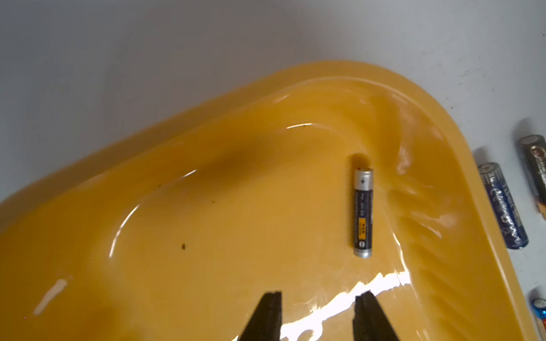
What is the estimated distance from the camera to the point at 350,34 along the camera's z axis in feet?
0.470

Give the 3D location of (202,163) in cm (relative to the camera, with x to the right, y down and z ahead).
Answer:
(-3.2, -0.4, 14.8)

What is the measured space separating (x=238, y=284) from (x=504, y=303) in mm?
117

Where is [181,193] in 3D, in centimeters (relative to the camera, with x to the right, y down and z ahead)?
(-4.2, 0.9, 15.0)

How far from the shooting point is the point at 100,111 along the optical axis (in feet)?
0.485

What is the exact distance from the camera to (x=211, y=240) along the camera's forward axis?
153mm

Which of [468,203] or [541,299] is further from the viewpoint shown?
[541,299]

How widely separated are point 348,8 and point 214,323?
0.164 m

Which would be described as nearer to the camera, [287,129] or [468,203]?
[468,203]

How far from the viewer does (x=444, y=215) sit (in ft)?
0.377

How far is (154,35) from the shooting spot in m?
0.143

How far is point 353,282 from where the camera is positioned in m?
0.160

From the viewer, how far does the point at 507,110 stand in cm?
15.0

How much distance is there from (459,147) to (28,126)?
180 millimetres

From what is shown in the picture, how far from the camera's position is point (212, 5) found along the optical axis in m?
0.141

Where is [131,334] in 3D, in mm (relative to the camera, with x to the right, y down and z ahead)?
(-63, 70, 156)

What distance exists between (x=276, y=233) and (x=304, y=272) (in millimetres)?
25

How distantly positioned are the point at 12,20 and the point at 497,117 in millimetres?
246

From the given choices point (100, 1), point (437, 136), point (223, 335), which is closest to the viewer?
point (437, 136)

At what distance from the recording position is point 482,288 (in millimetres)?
111

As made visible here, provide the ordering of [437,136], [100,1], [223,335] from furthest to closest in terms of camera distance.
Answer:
[223,335], [100,1], [437,136]

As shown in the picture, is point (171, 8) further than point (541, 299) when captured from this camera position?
No
